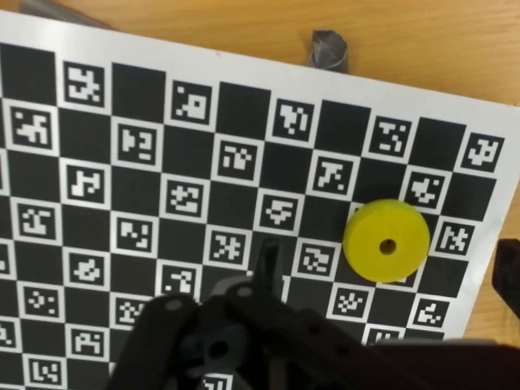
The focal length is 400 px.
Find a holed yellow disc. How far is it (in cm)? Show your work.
Position in the image: (386, 239)
Endpoints: (343, 241), (429, 241)
Size in pixels = 429 - 343 = 86 px
Actual size ≈ 3.7 cm
Distance from the camera = focal length · actual size / size in pixels = 400 · 3.7 / 86 = 17.2 cm
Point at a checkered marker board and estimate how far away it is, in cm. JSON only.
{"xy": [162, 152], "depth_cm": 16.1}
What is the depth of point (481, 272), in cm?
18.6
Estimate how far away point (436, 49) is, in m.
0.173
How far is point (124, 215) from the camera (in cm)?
16.9
